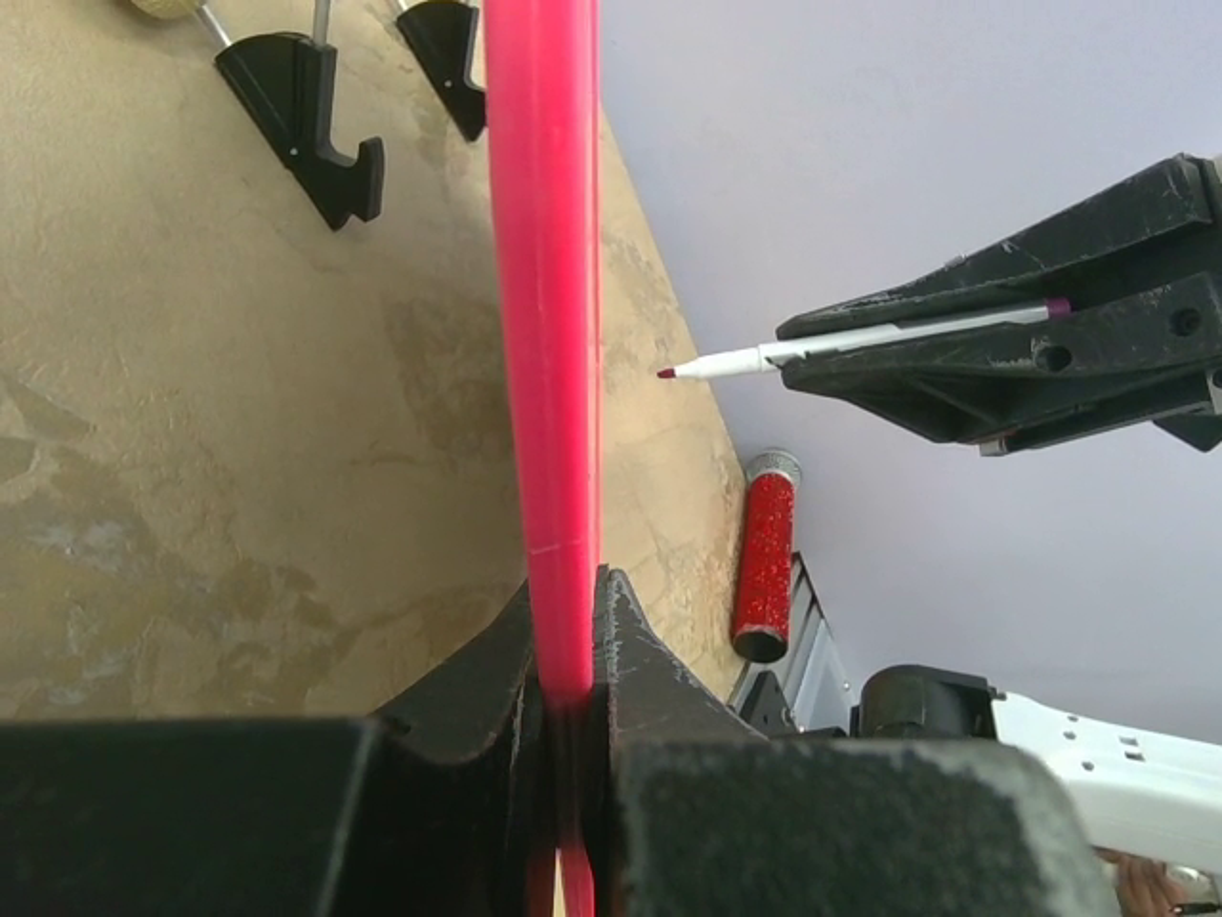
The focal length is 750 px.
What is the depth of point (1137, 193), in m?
0.212
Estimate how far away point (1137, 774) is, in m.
0.366
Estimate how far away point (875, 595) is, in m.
0.715
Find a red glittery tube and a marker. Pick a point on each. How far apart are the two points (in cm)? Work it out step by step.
Red glittery tube: at (774, 476), depth: about 66.8 cm
Marker: at (766, 358), depth: about 24.9 cm
Offset in the image plane: about 9.9 cm
Depth offset = 66.8 - 24.9 = 41.9 cm
Straight-line distance = sqrt(offset in the image plane^2 + depth offset^2) = sqrt(9.9^2 + 41.9^2) = 43.1 cm
